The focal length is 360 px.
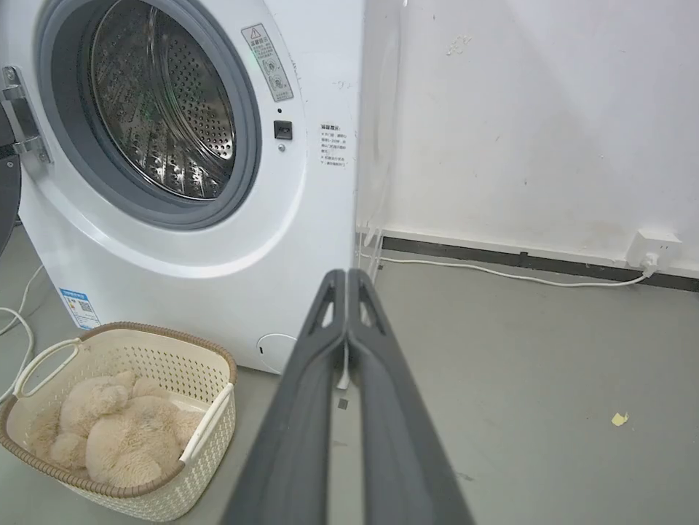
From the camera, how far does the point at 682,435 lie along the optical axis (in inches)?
24.70

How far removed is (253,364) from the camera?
0.673 meters

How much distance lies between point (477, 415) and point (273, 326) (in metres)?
0.406

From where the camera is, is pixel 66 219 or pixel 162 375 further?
pixel 162 375

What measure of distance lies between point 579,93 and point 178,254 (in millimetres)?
888

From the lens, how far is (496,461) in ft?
1.935

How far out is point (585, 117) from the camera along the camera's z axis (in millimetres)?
801

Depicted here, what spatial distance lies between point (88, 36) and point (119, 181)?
0.208 m

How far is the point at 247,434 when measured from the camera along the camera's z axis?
603 mm

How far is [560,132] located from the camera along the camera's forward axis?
827mm

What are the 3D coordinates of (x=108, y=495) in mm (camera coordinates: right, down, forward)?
(-275, 267, 390)

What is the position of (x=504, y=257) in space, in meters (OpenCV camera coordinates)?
(0.437, -0.014, 1.021)

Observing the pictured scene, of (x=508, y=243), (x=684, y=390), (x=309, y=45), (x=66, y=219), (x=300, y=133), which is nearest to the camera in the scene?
(x=309, y=45)

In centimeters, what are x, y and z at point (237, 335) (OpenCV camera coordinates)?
(-20.1, 12.9, 63.5)

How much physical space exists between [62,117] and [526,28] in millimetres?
870

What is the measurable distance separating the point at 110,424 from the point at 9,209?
356 millimetres

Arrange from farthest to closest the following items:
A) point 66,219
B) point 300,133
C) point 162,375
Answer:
point 162,375 → point 66,219 → point 300,133

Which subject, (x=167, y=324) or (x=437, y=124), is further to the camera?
(x=437, y=124)

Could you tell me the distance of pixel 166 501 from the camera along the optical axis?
1.421 ft

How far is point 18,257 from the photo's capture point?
1.030 m

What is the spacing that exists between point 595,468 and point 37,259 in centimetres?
145.5

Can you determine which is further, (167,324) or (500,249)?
(500,249)

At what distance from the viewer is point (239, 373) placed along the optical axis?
0.701 m
